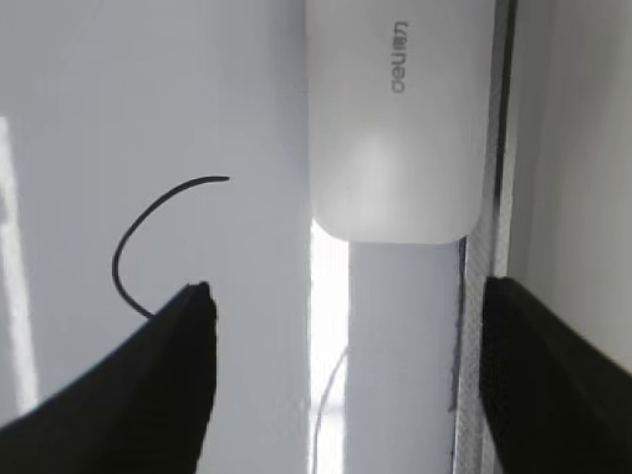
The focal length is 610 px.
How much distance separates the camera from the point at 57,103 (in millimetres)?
245

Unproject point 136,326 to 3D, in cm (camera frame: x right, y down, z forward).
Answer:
(-7.6, 3.8, 27.0)

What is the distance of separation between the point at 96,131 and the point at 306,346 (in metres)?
0.123

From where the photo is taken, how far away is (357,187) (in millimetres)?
213

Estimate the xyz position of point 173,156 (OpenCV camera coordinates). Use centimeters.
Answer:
(-5.7, -3.2, 24.6)

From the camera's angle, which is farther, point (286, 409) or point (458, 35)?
point (286, 409)

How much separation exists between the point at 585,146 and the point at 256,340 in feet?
0.515

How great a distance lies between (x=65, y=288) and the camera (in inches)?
10.56

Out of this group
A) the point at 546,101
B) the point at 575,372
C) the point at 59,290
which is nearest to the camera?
the point at 575,372

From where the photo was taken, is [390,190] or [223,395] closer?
[390,190]

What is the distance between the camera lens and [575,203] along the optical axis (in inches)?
9.55

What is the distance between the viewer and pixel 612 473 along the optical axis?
2.52 inches

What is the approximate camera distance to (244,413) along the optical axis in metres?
0.277

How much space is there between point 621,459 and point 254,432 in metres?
0.231

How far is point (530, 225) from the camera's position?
0.247 meters

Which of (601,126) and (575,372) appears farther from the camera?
(601,126)

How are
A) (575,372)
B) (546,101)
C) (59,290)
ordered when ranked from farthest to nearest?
(59,290) → (546,101) → (575,372)

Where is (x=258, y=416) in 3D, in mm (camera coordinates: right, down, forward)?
(-25, 78, 277)

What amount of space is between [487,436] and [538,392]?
19.4 centimetres

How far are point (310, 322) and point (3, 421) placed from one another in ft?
0.486

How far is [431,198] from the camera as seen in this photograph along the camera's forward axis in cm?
21.2

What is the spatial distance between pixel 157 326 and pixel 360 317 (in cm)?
16.4

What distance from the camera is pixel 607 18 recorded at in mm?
221
